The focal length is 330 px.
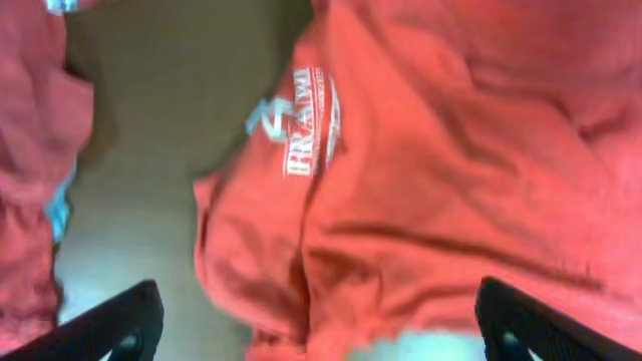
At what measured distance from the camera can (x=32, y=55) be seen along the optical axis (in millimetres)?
285

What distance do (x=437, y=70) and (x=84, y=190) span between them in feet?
1.268

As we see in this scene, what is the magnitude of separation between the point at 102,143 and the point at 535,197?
472mm

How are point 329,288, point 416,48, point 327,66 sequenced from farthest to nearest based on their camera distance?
point 329,288
point 416,48
point 327,66

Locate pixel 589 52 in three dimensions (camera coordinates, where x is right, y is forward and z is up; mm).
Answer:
(295, 356, 142)

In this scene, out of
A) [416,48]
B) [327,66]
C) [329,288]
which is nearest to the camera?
[327,66]

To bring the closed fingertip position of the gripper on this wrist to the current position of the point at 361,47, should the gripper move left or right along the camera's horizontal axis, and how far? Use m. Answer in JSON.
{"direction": "right", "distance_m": 0.038}

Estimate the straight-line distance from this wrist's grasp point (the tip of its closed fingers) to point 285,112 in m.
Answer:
0.250

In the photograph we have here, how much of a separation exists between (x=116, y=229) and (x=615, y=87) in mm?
568

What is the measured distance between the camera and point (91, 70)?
12.69 inches

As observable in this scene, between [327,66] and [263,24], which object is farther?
[263,24]

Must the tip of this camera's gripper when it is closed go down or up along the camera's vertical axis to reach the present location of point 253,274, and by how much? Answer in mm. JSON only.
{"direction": "down", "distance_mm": 67}

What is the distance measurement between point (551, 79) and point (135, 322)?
43.3 centimetres

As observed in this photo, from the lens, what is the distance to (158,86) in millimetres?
329

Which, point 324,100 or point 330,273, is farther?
point 330,273

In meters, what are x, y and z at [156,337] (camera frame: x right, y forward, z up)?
(-0.047, 0.091, -0.044)

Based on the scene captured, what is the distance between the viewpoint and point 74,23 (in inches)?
12.47

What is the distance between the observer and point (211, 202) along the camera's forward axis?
342 millimetres

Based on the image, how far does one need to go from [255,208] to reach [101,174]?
16.1cm

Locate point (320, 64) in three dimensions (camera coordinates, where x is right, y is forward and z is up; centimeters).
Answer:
(-0.1, 30.2, 10.8)

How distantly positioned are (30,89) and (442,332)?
18.99 inches

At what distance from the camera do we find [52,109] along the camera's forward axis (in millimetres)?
294

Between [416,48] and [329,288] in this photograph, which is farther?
[329,288]

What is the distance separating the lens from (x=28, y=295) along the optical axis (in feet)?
1.071

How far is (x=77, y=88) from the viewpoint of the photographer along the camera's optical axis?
30.7 cm

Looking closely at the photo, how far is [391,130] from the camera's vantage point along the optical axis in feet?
1.136

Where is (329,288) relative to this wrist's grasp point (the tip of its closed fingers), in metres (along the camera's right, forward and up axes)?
(0.009, 0.251, -0.080)
